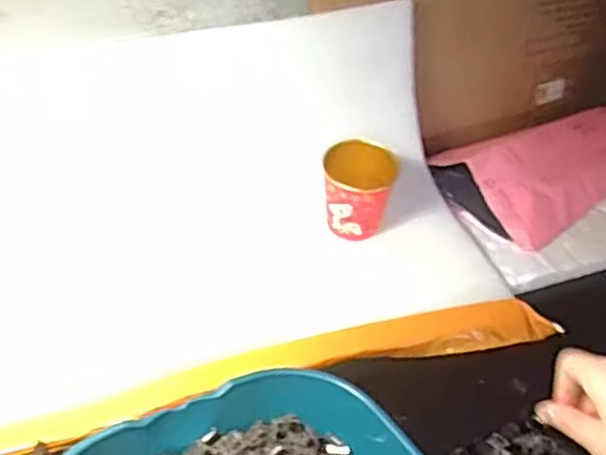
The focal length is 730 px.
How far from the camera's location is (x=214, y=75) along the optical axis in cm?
66.9

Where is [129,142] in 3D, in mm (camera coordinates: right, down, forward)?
(-159, -78, 673)

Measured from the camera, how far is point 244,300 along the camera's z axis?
2.322ft

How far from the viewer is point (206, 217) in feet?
2.29

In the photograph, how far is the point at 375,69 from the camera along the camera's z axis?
691 mm

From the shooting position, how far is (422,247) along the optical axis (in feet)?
2.16

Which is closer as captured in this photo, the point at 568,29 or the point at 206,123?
the point at 206,123

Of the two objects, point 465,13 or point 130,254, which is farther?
point 465,13

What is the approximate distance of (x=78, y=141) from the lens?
659 millimetres

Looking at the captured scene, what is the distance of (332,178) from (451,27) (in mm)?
259

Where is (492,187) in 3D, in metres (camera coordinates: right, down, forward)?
(0.185, -0.039, 0.708)

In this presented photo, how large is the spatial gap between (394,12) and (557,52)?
28.6cm

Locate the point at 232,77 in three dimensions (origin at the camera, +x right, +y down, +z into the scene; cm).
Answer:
(-6.5, -13.8, 66.9)

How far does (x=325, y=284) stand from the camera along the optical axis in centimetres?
69.4

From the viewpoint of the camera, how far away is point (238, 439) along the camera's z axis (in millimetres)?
450

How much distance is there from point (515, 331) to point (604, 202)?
0.782ft

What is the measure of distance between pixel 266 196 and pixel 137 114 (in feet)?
0.46

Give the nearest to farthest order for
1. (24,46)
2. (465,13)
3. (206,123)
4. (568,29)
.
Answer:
(24,46), (206,123), (465,13), (568,29)

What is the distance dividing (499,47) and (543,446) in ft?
1.56

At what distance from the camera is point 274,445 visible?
1.463ft

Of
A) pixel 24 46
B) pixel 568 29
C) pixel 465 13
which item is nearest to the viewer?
pixel 24 46

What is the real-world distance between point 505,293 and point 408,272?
0.09m

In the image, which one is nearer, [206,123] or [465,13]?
[206,123]
